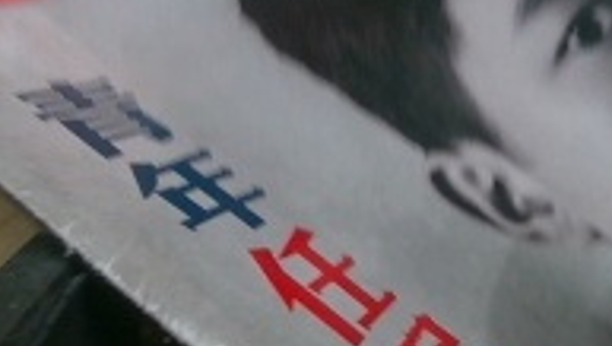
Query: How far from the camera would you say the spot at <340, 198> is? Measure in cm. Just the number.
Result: 10.6
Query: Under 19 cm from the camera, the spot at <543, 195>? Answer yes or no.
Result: Yes
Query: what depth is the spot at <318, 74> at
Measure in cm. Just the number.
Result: 12.3
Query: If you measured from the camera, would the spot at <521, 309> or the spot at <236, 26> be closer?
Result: spot at <521, 309>
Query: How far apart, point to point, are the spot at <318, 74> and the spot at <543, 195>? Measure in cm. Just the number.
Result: 4.4
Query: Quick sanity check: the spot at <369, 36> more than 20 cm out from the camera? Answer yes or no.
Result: No
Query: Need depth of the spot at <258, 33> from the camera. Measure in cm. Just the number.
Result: 12.6
